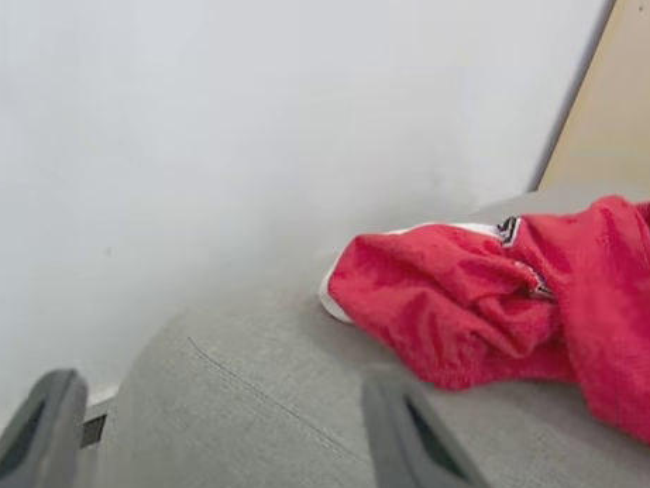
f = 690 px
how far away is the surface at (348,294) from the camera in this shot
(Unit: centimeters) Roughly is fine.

47 cm

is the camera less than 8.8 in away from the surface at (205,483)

no

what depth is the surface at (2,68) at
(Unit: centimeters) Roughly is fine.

54 cm

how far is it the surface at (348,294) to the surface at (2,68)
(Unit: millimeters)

335 mm

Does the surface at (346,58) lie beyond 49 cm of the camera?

yes

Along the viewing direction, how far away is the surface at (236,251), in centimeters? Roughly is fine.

92 cm

